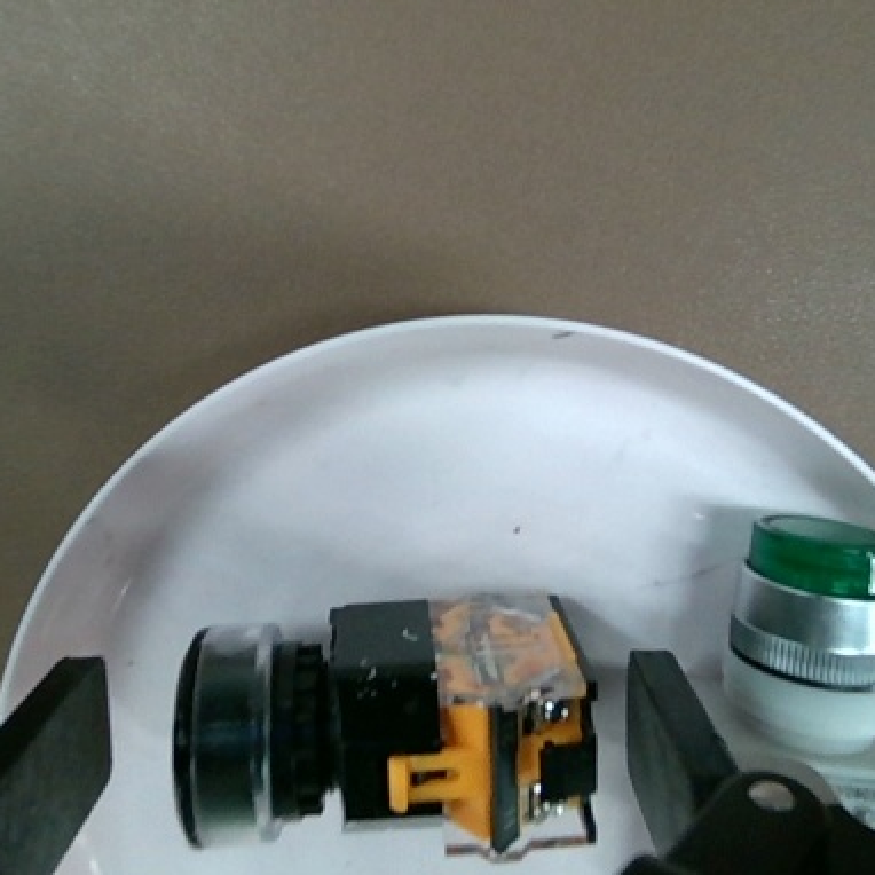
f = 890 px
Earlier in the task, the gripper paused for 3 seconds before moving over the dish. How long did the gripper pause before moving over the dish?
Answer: The gripper paused for 3 seconds.
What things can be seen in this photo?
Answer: Two electrical switch-like parts, a white dish, gripper fingers, brown surface
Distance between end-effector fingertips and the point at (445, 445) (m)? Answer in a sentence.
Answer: The separation between the fingertips and the point at (445, 445) measures 0.045 m.
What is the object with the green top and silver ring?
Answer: It looks like a push button or indicator light.
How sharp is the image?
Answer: Slightly soft and grainy
